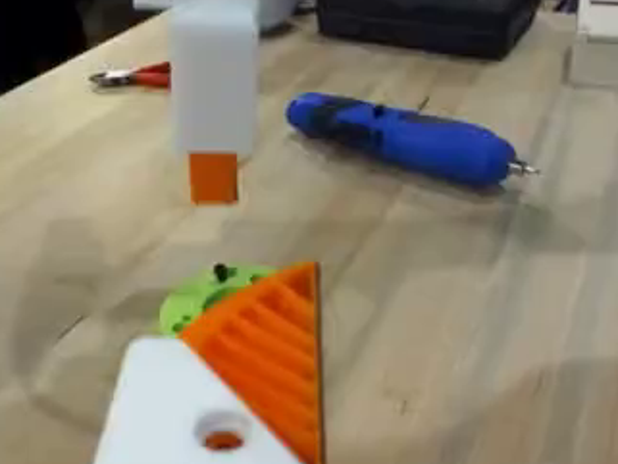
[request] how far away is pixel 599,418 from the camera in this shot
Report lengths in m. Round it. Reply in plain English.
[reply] In this image, the depth of pixel 599,418 is roughly 0.36 meters.
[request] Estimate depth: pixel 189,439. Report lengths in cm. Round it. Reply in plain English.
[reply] Looking through the camera, pixel 189,439 is about 13 centimeters away.
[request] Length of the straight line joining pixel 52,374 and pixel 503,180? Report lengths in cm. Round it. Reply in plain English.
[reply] A straight line from pixel 52,374 to pixel 503,180 would be 37 centimeters long.
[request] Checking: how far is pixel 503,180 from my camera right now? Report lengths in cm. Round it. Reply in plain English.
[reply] From where the picture was taken, pixel 503,180 is about 57 centimeters away.
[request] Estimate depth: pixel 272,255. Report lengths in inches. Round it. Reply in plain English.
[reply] From where the picture was taken, pixel 272,255 is about 19 inches away.
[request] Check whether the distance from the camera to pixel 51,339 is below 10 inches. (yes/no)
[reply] No.
